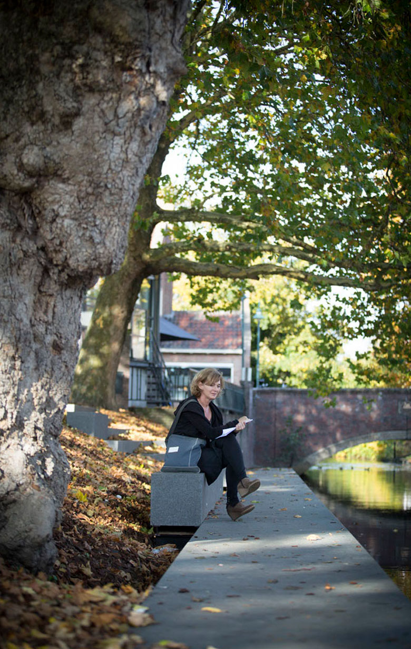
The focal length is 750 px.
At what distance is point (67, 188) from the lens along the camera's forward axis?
4.73m

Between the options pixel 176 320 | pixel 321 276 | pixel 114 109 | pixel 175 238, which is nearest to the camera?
pixel 114 109

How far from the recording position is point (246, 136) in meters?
15.0

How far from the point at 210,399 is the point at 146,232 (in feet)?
32.8

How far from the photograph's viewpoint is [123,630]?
3.44 m

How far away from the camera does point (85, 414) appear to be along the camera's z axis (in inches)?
509

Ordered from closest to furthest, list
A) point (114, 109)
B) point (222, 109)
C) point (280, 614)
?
1. point (280, 614)
2. point (114, 109)
3. point (222, 109)

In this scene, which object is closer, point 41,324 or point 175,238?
point 41,324

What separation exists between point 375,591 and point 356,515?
17069 millimetres

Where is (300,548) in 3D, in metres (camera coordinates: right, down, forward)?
(0.73, 1.72, 5.75)

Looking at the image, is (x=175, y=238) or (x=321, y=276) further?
(x=175, y=238)

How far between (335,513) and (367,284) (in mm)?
7713

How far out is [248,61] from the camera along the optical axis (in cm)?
915

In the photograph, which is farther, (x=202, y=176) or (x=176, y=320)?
(x=176, y=320)

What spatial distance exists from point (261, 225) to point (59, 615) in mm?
12506

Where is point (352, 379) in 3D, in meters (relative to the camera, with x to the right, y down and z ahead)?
(10.66, 4.00, 54.41)

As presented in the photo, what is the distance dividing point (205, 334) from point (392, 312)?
84.4 ft

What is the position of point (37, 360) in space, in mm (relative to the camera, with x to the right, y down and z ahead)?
(-1136, 241, 5070)

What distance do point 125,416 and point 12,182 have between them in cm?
1385

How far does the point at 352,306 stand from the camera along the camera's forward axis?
18641mm

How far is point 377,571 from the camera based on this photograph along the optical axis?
4.80m

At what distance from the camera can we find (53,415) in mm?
5223

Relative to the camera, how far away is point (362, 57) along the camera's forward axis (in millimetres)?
9375
